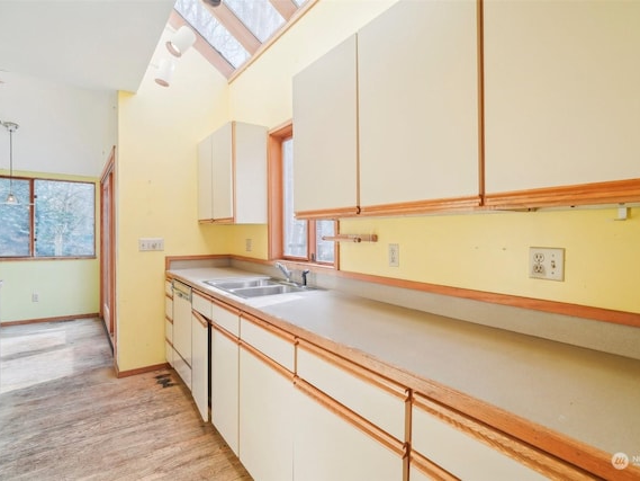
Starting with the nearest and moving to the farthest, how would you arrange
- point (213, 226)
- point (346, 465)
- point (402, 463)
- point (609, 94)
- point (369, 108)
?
point (609, 94)
point (402, 463)
point (346, 465)
point (369, 108)
point (213, 226)

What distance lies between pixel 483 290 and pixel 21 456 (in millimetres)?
2678

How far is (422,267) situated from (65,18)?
2413 mm

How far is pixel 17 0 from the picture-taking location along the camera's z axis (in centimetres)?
182

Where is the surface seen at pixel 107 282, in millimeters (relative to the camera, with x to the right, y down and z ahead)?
(-2731, 539, 4432)

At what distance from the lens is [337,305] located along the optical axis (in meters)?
1.66

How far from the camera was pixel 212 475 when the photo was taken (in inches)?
70.3

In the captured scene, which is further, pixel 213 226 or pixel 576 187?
pixel 213 226

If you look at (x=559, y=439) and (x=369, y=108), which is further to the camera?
(x=369, y=108)

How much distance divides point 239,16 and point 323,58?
175cm

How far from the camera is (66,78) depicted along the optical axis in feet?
8.90

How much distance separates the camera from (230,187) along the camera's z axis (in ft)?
8.69

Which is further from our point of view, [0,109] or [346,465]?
[0,109]

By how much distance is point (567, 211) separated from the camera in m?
1.03

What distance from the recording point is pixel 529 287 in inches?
44.7

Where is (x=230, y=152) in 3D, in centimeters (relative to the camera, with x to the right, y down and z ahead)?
(-70, -68, 264)

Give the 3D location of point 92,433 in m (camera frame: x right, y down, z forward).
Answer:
(-1.45, 1.24, 2.21)

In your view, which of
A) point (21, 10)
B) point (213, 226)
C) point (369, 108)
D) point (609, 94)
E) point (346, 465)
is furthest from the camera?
point (213, 226)

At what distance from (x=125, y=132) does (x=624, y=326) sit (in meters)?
3.51

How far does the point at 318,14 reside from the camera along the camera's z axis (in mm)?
2224

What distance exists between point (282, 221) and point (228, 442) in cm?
158

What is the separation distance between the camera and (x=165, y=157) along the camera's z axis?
3156 mm

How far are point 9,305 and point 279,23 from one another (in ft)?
16.6
